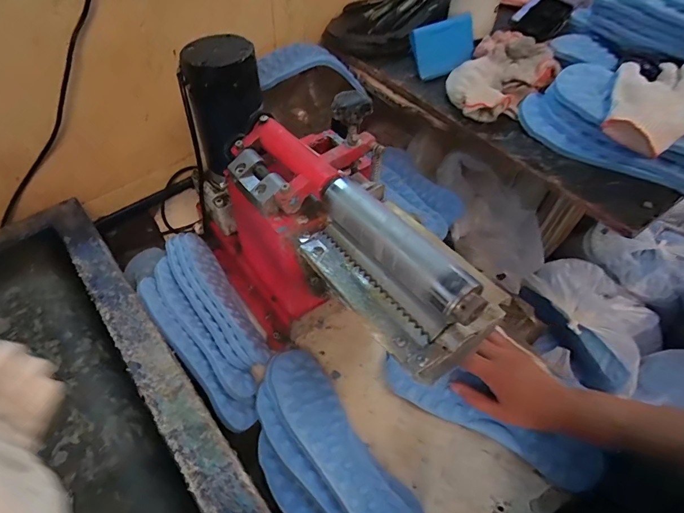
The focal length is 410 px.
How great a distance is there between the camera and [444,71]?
0.67 m

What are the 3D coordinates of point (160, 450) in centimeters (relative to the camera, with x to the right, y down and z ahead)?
(-18.0, 19.1, 39.0)

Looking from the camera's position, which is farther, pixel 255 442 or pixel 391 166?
pixel 391 166

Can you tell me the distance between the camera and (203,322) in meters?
0.51

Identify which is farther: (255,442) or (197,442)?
(255,442)

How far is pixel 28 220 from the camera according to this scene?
52.8 cm

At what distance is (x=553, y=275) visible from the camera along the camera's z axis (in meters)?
0.91

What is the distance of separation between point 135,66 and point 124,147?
0.412 feet

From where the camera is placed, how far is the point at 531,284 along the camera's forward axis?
0.86m

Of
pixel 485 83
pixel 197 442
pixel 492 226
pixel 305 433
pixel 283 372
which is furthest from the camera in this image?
pixel 492 226

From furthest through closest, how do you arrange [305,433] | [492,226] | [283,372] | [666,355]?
[666,355], [492,226], [283,372], [305,433]

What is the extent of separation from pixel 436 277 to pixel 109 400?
0.35 meters

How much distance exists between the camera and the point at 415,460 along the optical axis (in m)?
0.48

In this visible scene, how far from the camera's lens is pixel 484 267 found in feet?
2.22

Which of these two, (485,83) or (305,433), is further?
(485,83)

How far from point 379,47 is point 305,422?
57.3 cm

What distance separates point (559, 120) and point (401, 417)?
420 mm

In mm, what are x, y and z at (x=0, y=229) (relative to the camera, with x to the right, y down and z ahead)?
(-471, -37, 524)

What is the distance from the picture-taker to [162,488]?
1.185 feet

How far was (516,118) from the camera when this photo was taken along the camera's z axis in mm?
591

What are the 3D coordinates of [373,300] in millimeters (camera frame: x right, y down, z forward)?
(26, 38, 366)

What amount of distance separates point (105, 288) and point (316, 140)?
0.31 metres

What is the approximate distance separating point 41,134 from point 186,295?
0.938 ft
